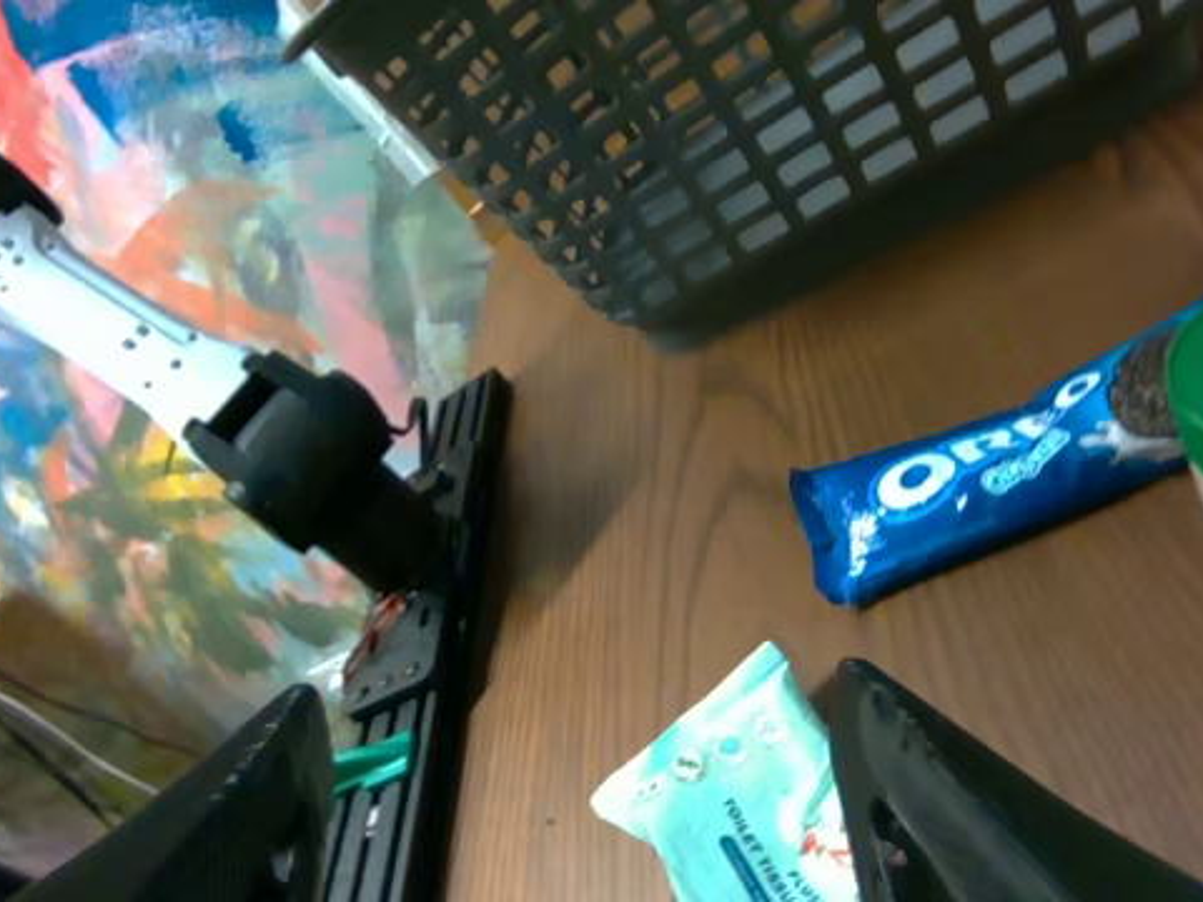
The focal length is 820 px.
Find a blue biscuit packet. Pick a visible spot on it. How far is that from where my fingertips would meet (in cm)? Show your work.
Where the fingertips would meet: at (557, 746), depth ≈ 9.5 cm
Blue biscuit packet: at (908, 509), depth ≈ 29.6 cm
Forward = object depth − fingertip depth = 29.6 − 9.5 = 20.1 cm
Right of the fingertips ≈ 12.8 cm
Down from the fingertips ≈ -1.2 cm
Total distance = √(forward² + right² + down²) = √(20.1² + 12.8² + (-1.2)²) = 23.9 cm
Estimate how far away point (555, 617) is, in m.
0.426
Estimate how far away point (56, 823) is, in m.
1.445
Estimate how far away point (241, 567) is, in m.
1.439
